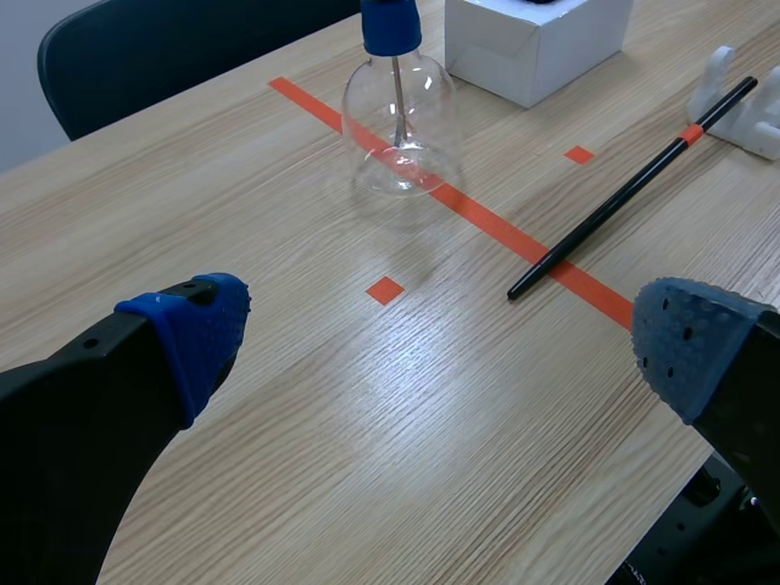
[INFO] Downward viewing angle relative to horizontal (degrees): 51
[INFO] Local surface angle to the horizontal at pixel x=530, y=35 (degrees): 89
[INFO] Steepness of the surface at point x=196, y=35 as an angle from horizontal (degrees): 59
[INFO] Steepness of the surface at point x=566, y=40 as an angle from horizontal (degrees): 89
